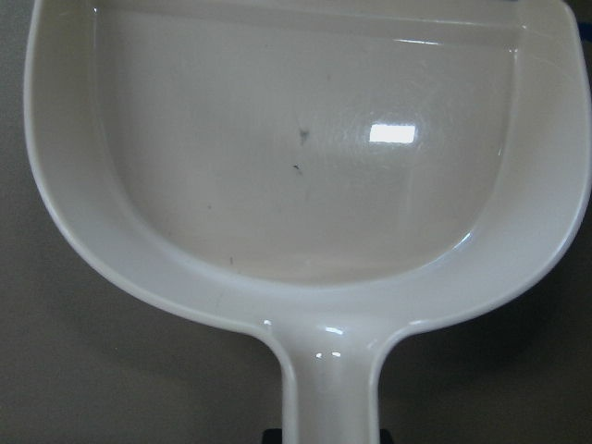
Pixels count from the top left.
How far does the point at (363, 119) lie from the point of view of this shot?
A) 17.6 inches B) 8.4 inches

B)

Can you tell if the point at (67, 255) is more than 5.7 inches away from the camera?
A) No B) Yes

B)

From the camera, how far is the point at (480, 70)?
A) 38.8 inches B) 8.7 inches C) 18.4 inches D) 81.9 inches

B)

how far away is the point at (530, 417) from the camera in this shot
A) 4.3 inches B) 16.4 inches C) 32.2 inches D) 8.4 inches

D)

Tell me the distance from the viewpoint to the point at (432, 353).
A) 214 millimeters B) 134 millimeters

A)

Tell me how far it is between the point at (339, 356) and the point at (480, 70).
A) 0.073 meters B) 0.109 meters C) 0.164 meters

C)

